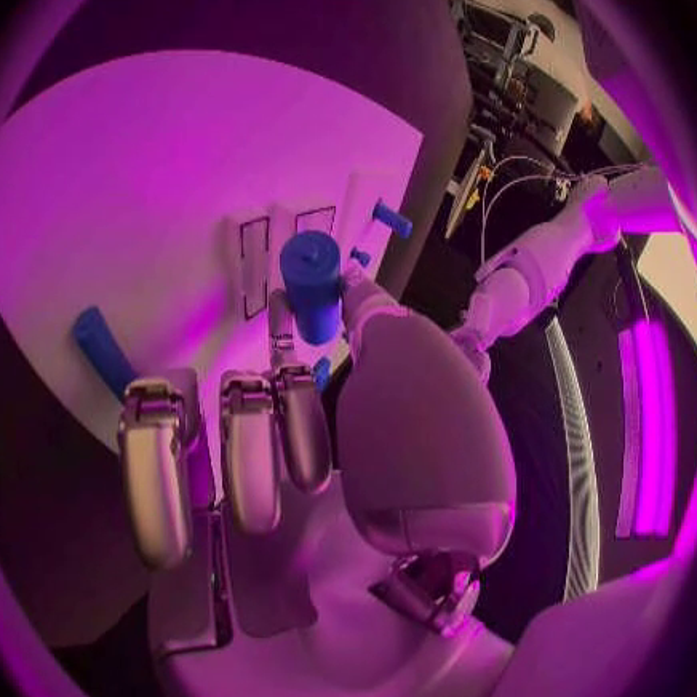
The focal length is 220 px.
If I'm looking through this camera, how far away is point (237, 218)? Maybe 9.5 centimetres.
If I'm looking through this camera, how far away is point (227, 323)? Maybe 13.3 centimetres.
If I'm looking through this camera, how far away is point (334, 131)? Maybe 12.1 centimetres.
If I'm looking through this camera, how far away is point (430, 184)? Maybe 38.9 centimetres.
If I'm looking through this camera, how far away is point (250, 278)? Maybe 11.6 centimetres.
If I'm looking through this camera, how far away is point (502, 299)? Maybe 28.3 centimetres.
